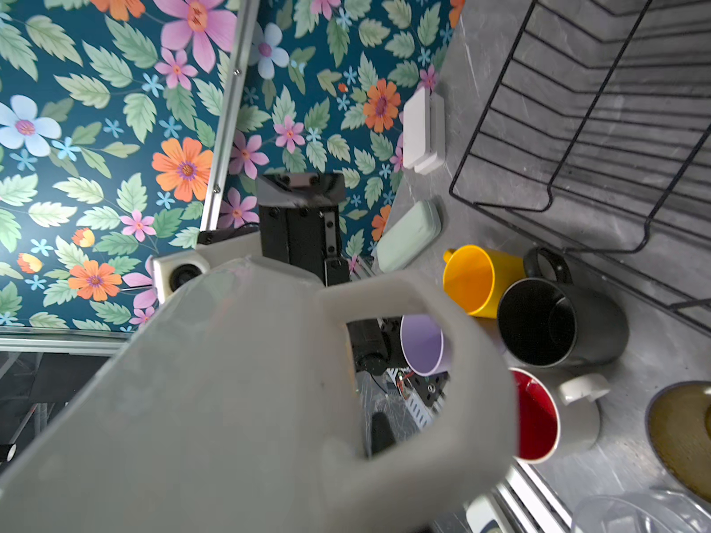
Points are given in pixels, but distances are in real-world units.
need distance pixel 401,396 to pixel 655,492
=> My estimate is 0.362 m.
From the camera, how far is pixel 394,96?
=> Roughly 0.689 m from the viewpoint.
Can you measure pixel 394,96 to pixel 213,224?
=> I'd say 0.491 m.
